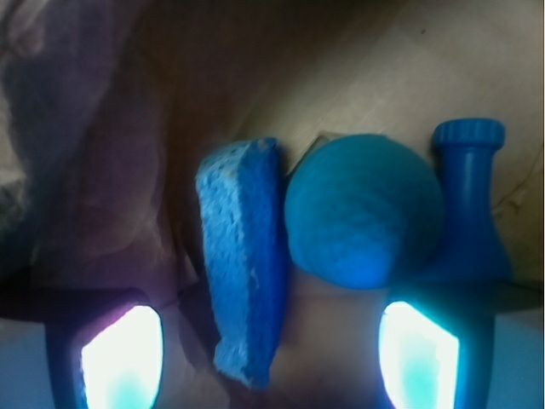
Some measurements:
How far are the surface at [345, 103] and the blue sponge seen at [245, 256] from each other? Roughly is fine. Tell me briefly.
Roughly 6 cm in a straight line.
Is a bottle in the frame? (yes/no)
yes
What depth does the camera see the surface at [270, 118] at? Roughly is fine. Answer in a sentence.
Its depth is about 9 cm.
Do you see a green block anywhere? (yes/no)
no
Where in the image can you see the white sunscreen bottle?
I don't see any white sunscreen bottle in this image.
